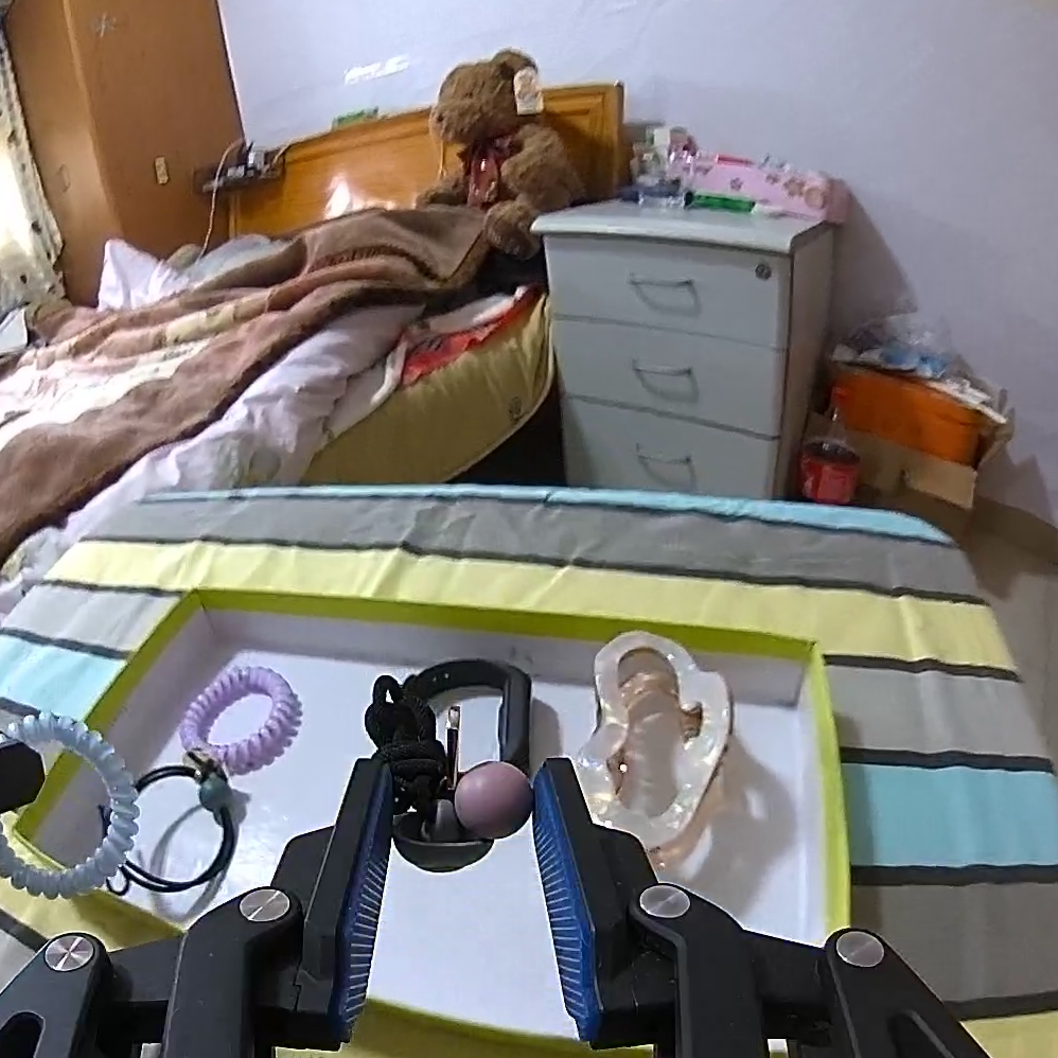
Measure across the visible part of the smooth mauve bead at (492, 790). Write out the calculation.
Physical size ≈ 1.5 cm
Edge pixels: (492, 761), (492, 839)
Size in the image = 839 - 761 = 78 px
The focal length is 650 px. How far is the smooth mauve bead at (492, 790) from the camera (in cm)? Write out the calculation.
Distance = focal length · physical size / size in the image = 650 · 1.5 / 78 = 12.5 cm
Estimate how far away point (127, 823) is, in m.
0.163
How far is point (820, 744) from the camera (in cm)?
19.4
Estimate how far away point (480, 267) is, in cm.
103.0
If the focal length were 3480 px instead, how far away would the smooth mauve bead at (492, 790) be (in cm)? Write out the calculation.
Distance = focal length · physical size / size in the image = 3480 · 1.5 / 78 = 66.9 cm
